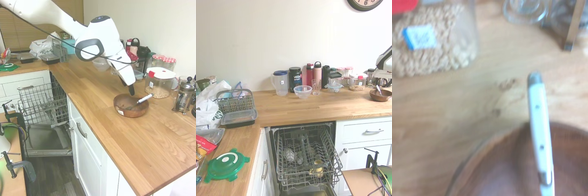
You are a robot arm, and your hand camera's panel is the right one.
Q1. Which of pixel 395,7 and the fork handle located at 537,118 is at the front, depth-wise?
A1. The fork handle located at 537,118

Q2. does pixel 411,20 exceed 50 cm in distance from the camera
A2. No

